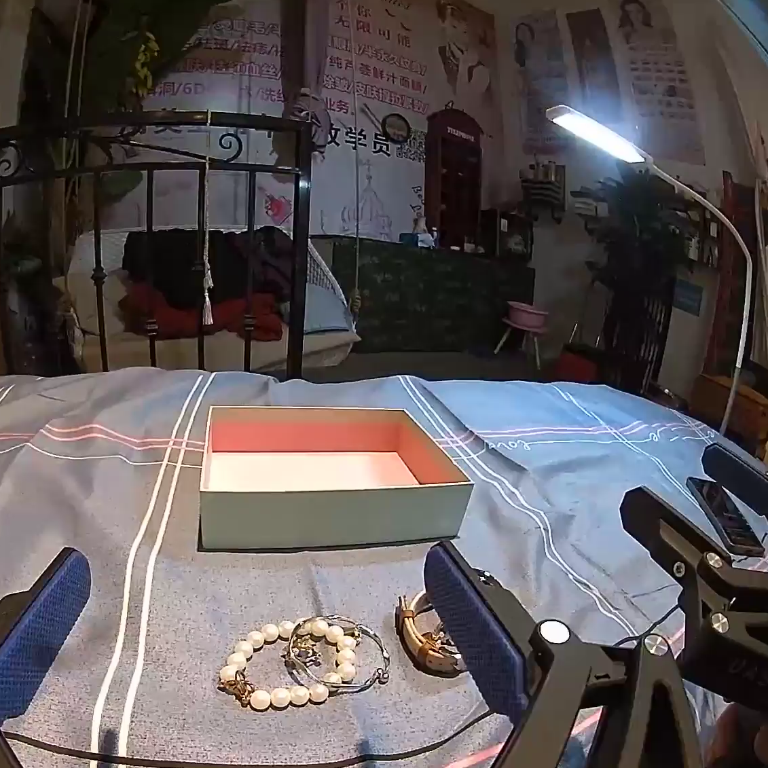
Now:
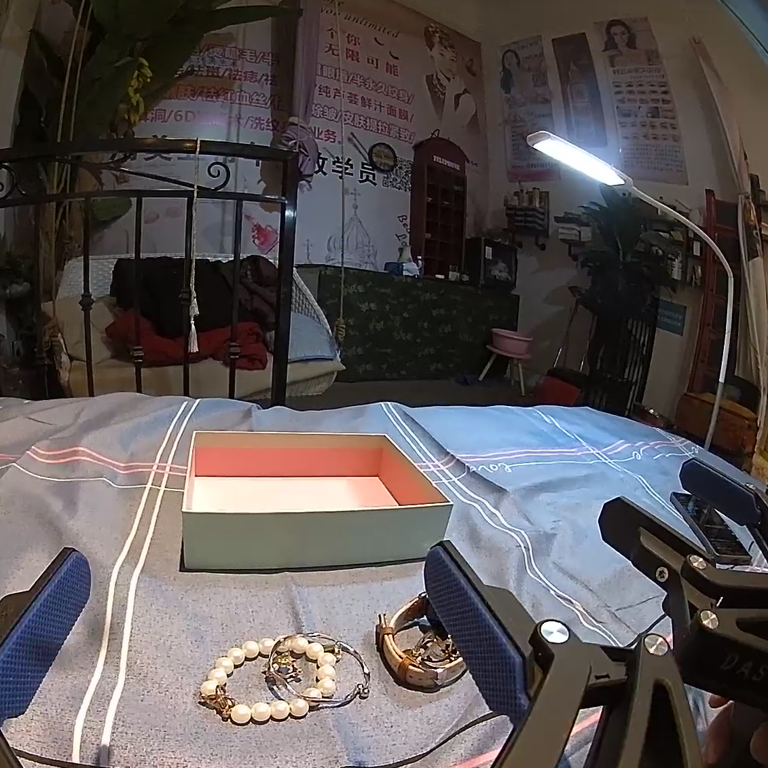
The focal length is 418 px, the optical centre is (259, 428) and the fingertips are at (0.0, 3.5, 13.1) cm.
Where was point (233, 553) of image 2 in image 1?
[251, 533]
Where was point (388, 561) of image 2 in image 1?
[408, 540]
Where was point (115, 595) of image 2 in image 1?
[133, 578]
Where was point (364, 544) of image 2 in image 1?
[383, 524]
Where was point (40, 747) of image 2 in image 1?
[58, 737]
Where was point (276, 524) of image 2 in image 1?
[293, 503]
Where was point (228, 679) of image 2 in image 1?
[247, 664]
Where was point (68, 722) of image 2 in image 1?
[86, 710]
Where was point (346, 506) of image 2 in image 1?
[365, 483]
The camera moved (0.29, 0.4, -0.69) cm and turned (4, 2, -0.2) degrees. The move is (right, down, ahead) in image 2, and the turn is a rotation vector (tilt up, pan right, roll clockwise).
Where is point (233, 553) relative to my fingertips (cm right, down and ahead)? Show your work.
In image 1: (251, 533)
Lens distortion: too large to triangulate
Depth ≈ 27.6 cm
Right of the camera ≈ -1.8 cm
Down from the camera ≈ 8.6 cm
From the fingertips = (right, down, depth) − fingertips = (-1.8, 8.6, 27.6) − (0.0, 3.5, 13.1) = (-1.8, 5.1, 14.5) cm
Between the fingers? no
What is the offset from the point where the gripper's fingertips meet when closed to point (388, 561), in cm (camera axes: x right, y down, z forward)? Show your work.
In image 1: (408, 540)
Lens distortion: too large to triangulate
Depth ≈ 29.4 cm
Right of the camera ≈ 9.8 cm
Down from the camera ≈ 10.0 cm
From the fingertips = (right, down, depth) − fingertips = (9.8, 10.0, 29.4) − (0.0, 3.5, 13.1) = (9.8, 6.5, 16.3) cm
Between the fingers? no
